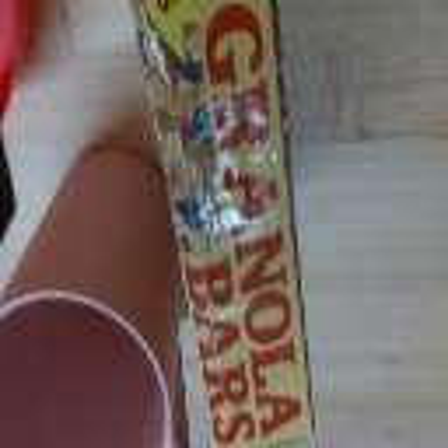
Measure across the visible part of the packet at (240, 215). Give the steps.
Actual size ≈ 3.1 cm
Edge pixels: (175, 227), (293, 207)
Size in pixels = √((293 - 175)² + (227 - 207)²) = 120 px
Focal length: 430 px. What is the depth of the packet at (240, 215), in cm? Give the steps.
Distance from the camera = focal length × actual size / size in pixels = 430 × 3.1 / 120 = 11.1 cm
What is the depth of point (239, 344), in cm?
12.4
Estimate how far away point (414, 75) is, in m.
0.205
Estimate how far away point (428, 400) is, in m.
0.271
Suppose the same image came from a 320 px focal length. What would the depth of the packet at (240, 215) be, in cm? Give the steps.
Distance from the camera = focal length × actual size / size in pixels = 320 × 3.1 / 120 = 8.3 cm
